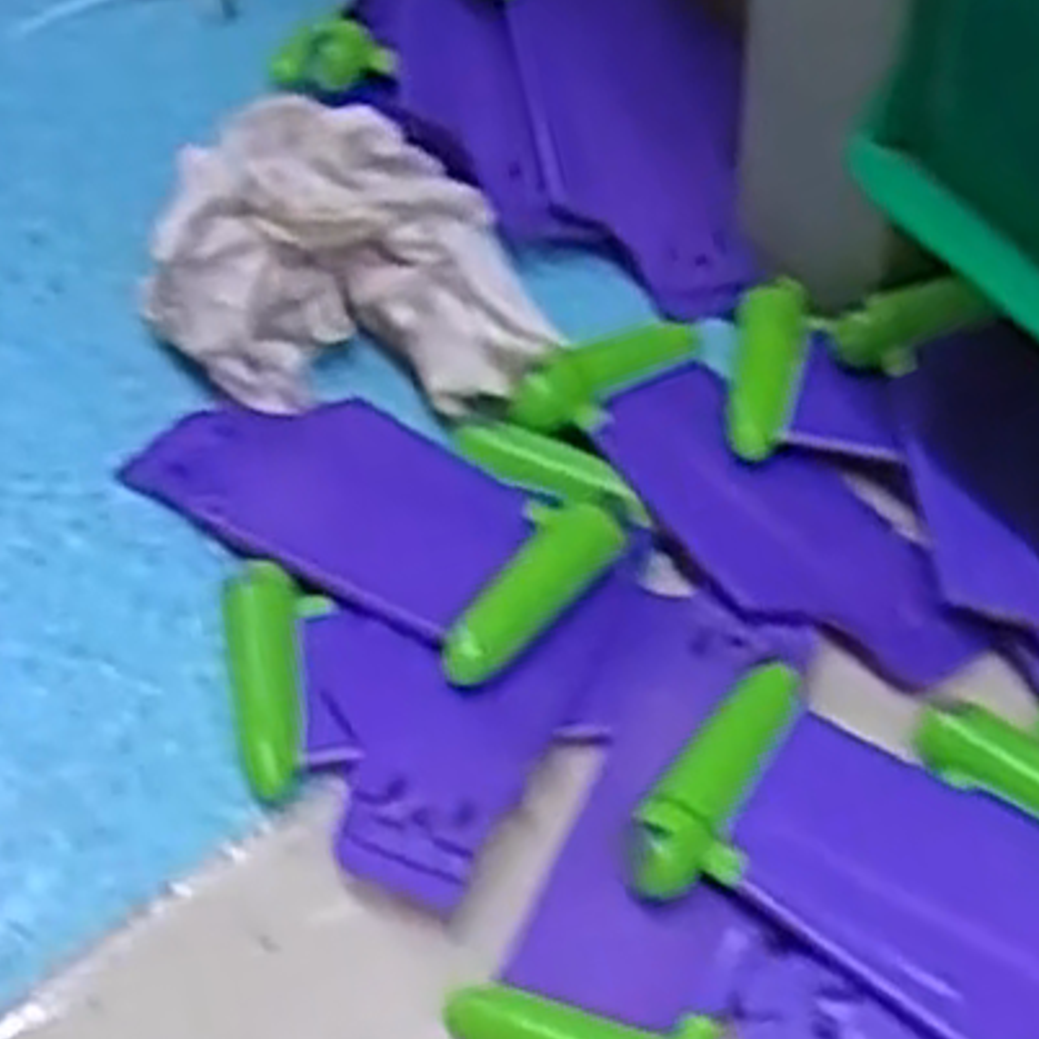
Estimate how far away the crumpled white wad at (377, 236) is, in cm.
34.2
